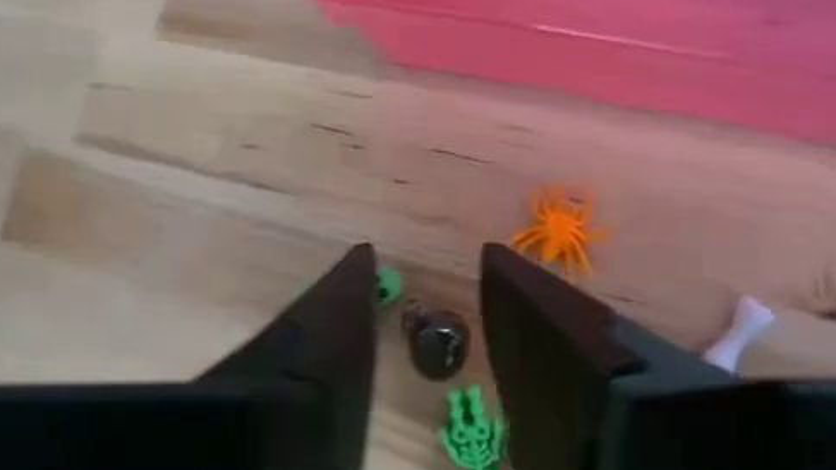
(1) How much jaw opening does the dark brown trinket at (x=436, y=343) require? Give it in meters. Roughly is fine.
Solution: About 0.02 meters across.
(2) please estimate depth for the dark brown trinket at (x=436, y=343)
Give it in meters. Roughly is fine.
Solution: Its depth is about 0.17 meters.
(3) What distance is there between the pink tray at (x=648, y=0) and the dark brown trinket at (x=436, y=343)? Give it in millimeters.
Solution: Looks like 127 millimeters.
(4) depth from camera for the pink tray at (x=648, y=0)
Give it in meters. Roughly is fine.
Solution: The depth is 0.18 meters.
